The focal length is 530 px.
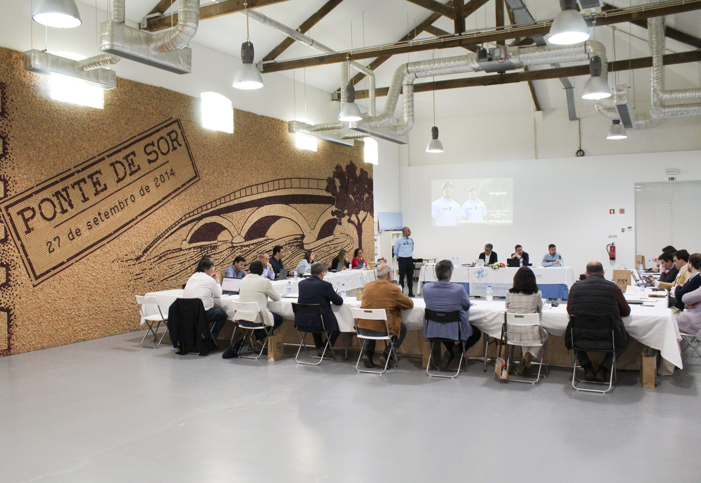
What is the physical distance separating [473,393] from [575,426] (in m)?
0.95

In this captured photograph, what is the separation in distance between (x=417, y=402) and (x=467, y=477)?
1.32m

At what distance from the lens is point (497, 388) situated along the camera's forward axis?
4.54 m

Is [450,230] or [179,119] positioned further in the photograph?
[450,230]

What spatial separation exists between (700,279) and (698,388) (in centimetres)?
123

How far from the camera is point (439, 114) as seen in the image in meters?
14.4

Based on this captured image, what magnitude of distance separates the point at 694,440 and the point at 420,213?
11661 mm

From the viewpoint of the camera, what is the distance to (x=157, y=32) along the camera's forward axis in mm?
7652

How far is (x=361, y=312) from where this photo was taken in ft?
16.5

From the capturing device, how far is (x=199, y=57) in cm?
845

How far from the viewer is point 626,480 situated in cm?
280

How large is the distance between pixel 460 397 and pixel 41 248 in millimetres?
5040

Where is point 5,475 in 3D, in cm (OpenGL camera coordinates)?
(-192, -131, -298)

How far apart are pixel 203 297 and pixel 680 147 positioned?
1171 cm

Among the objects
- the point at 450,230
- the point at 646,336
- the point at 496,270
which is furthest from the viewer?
the point at 450,230

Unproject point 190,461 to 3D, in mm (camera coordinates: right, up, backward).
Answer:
(-940, -1297, -3146)

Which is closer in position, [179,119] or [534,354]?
[534,354]

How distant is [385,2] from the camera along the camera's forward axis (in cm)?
940

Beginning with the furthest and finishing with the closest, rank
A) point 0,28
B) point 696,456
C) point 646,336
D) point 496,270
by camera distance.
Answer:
point 496,270 → point 0,28 → point 646,336 → point 696,456

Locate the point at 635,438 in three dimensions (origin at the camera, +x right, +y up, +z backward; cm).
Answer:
(180, -124, -338)

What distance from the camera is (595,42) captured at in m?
7.75

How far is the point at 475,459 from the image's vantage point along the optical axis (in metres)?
3.11

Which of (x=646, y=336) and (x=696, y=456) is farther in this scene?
(x=646, y=336)
